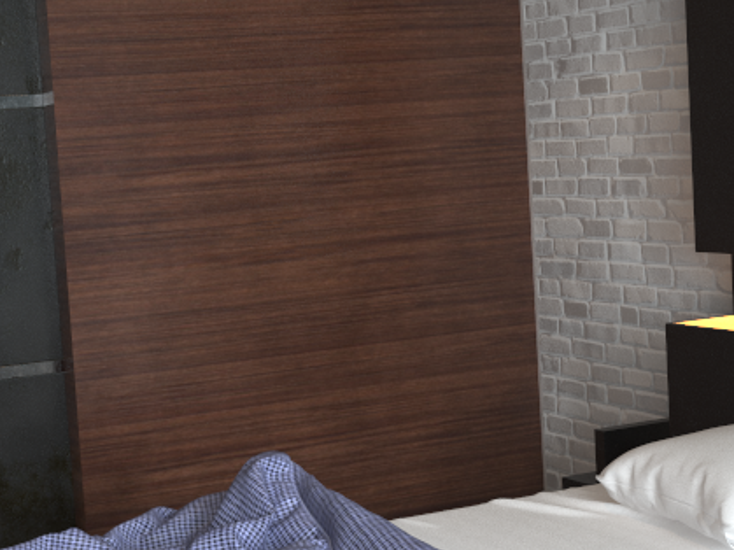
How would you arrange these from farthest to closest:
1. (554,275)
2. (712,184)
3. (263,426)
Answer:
(554,275) > (263,426) > (712,184)

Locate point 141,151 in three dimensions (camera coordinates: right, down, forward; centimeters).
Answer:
(-62, -34, 424)

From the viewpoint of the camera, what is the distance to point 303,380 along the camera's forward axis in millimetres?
4525

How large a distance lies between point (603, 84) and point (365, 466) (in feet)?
4.27

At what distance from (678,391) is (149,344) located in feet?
4.61

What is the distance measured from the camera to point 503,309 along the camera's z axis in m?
4.85

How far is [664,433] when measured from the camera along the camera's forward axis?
4.35m

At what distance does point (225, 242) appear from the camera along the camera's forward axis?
4.38 metres

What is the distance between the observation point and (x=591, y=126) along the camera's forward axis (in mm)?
4588

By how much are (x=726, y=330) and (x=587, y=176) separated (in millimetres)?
980

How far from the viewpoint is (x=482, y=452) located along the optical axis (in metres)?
4.84

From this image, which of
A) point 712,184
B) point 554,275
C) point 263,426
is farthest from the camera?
point 554,275

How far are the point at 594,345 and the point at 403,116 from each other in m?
0.88

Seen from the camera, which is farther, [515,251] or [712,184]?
[515,251]

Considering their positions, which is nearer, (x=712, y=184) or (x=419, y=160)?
(x=712, y=184)

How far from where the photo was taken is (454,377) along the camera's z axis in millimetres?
4776

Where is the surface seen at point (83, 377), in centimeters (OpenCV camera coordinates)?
(-78, 28, 419)

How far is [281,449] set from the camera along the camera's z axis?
177 inches

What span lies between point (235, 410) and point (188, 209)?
1.95 feet

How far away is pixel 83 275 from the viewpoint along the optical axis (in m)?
4.17

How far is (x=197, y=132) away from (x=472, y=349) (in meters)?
1.12

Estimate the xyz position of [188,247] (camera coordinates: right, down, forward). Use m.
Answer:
(-0.50, -0.08, 4.32)
